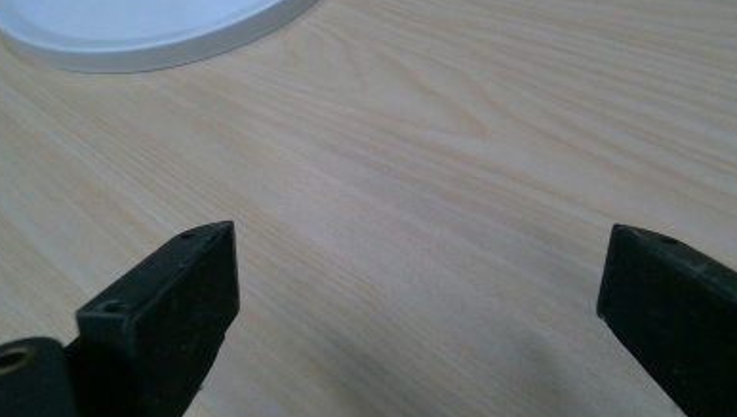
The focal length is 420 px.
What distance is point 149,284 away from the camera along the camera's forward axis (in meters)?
0.065

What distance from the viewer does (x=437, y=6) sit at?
21.0 centimetres

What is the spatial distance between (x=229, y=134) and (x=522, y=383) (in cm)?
14.1

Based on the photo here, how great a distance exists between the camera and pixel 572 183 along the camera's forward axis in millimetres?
146

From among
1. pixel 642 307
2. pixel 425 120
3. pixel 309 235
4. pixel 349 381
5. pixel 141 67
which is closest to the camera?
pixel 642 307

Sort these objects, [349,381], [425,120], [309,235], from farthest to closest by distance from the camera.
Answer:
[425,120]
[309,235]
[349,381]

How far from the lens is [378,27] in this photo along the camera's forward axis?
8.03 inches

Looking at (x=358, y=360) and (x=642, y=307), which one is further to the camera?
(x=358, y=360)

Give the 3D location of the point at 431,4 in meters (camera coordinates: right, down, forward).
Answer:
(0.032, -0.105, 0.211)

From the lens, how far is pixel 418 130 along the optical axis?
0.544 feet

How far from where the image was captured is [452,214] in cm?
14.4

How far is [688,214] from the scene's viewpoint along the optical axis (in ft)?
0.444

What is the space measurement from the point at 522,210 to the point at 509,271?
24 millimetres

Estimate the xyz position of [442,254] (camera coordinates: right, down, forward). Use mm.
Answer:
(24, 15, 136)

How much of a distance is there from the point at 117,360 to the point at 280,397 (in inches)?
2.65

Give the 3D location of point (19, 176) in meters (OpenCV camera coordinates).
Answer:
(-0.142, -0.013, 0.171)

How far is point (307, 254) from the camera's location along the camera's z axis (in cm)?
14.0

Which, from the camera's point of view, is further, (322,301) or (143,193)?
(143,193)

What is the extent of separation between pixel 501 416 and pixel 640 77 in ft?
0.490

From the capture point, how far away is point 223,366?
0.122m

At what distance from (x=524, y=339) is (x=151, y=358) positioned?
0.320ft

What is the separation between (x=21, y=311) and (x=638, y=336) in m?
0.177

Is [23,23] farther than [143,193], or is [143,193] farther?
[23,23]
